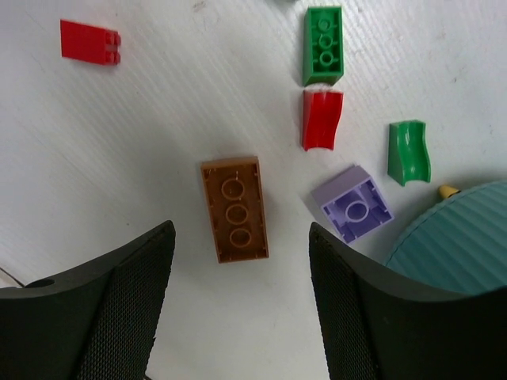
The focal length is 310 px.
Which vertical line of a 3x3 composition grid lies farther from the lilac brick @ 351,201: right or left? Left.
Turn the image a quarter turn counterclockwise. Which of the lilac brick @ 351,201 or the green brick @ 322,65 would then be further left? The green brick.
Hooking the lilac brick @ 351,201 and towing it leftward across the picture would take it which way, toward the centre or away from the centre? Toward the centre.
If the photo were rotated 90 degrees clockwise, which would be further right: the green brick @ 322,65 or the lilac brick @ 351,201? The green brick.
